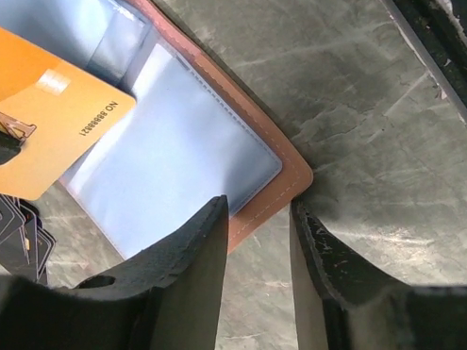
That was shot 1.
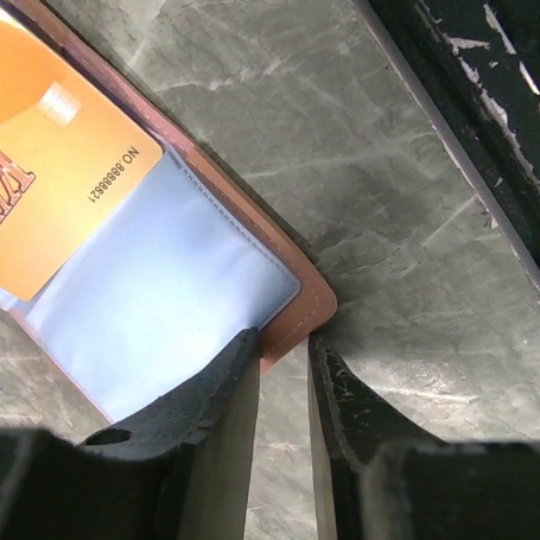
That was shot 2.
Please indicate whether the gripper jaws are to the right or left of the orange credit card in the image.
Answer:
Right.
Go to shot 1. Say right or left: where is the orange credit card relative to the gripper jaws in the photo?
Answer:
Left.
